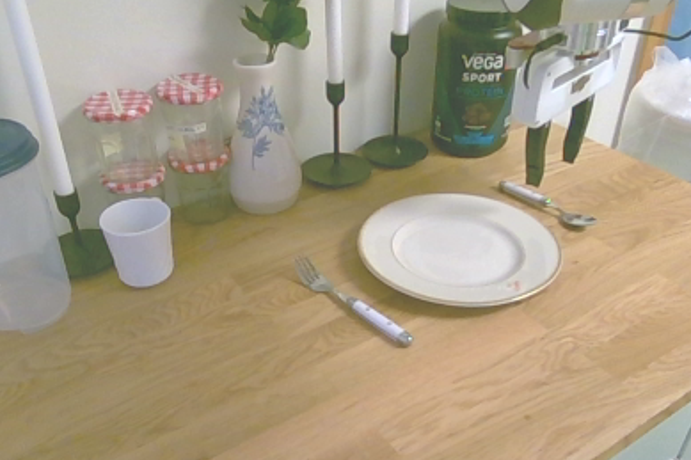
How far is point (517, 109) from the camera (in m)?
0.811
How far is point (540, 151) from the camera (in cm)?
86.6
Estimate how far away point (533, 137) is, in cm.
86.1
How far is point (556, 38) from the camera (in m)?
0.794
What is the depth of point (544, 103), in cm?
80.6
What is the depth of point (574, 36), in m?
0.786
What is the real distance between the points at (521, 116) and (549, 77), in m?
0.052
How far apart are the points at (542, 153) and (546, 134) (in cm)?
2.6
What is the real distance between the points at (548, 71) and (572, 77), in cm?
6.8
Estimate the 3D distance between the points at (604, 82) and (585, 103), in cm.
3.5
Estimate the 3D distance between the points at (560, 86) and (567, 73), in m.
0.019
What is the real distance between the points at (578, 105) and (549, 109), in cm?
11.1
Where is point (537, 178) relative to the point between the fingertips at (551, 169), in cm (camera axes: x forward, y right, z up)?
-3.4, -3.0, -1.7
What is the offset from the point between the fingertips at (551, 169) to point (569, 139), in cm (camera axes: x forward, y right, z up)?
0.7, 2.6, 4.2
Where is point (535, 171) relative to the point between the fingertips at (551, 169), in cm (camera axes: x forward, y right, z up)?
-3.9, -3.3, -0.9
